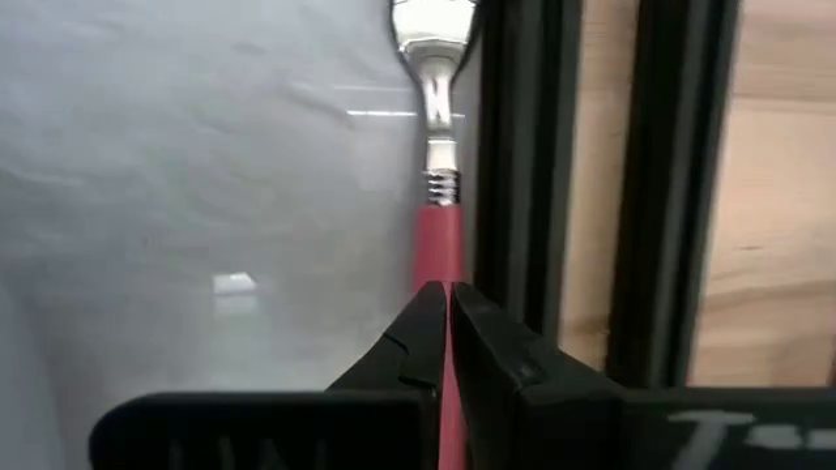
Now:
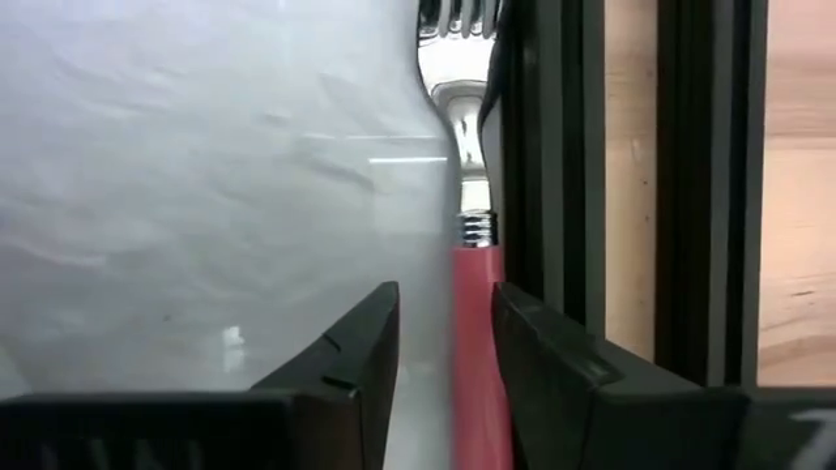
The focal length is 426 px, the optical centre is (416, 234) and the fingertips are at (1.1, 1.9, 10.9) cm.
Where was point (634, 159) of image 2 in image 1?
[607, 111]
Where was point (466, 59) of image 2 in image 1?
[443, 17]
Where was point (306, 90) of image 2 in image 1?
[289, 22]
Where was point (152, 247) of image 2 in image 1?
[134, 174]
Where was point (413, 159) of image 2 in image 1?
[386, 112]
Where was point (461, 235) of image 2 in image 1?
[426, 193]
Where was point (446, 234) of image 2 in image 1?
[413, 188]
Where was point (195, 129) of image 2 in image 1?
[176, 56]
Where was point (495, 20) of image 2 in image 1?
out of view
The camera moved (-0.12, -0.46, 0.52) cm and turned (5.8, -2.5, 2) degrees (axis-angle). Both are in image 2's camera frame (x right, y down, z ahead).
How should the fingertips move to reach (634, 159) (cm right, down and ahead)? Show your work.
In image 1: (607, 111)
Lens distortion: small
Corrected for the turn = (607, 111) rotated by (-5.8, 2.5, -2) degrees = (621, 148)
Disparity in x = 621 - 634 = -13 px
Pixels from centre = 621 - 416 = 205 px
Depth = (focal length × move right - pixels from centre × move ahead) / disparity = (426 × (-0.12) - 205 × 0.52) / (-13) = (-51.12 - 106.6) / (-13) = -157.72 / (-13) = 12.1 cm
Right of the camera = (x - centre x) × depth / focal length = (634 - 416) × 12.1 / 426 = 6.2 cm
Down from the camera = (y - centre y) × depth / focal length = (159 - 234) × 12.1 / 426 = -2.1 cm
Offset = (right, down, depth) - fingertips = (6.2, -2.1, 12.1) - (1.1, 1.9, 10.9) = (5.1, -4.0, 1.2) cm
Is that point where the fingertips would close? no
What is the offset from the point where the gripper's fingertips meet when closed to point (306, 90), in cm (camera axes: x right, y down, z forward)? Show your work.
In image 1: (289, 22)
Lens distortion: small, but the parallax is too slight for a reliable depth
Depth ≈ 10.4 cm
Right of the camera = (x - centre x) × depth / focal length = (306 - 416) × 10.4 / 426 = -2.7 cm
Down from the camera = (y - centre y) × depth / focal length = (90 - 234) × 10.4 / 426 = -3.5 cm
Offset = (right, down, depth) - fingertips = (-2.7, -3.5, 10.4) - (1.1, 1.9, 10.9) = (-3.8, -5.4, -0.5) cm
Is that point where the fingertips would close? no
